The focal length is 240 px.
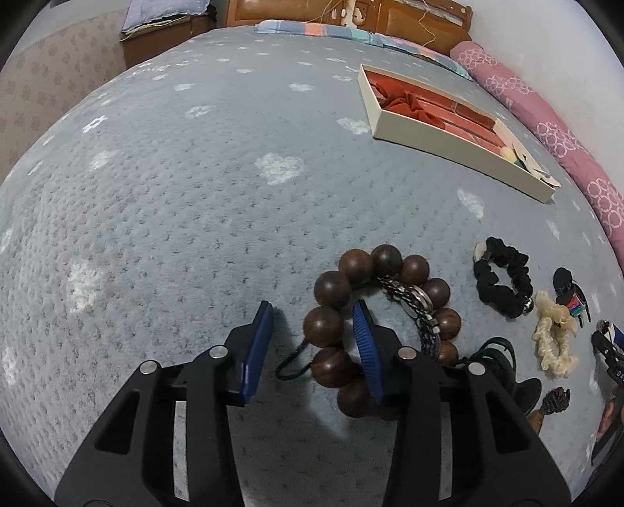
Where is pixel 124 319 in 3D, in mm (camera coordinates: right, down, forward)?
(-106, 40, 102)

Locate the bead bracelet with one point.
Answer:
[380,324]

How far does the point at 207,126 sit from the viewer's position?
21.5cm

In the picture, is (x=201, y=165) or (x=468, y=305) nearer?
(x=468, y=305)

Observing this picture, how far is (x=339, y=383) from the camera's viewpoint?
9.3 cm

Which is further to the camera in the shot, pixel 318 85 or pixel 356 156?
pixel 318 85

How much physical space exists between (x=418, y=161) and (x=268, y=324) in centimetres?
21.8

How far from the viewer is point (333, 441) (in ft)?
0.289

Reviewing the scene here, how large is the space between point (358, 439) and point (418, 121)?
270 mm

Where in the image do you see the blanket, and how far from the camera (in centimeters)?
(164, 218), 14.3 centimeters

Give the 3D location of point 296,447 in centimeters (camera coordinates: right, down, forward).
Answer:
(-0.7, 9.3, 8.5)

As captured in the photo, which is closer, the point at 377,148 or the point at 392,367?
the point at 392,367

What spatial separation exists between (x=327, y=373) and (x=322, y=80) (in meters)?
0.433

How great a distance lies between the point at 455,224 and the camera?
0.179 m

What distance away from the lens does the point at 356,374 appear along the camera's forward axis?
9.7cm

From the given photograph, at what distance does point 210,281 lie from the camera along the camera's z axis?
12.6cm

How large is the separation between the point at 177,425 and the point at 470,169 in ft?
1.175

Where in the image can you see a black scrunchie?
(503, 281)

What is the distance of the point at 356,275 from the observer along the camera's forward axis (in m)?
0.121

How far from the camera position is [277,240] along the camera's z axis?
14.7 centimetres
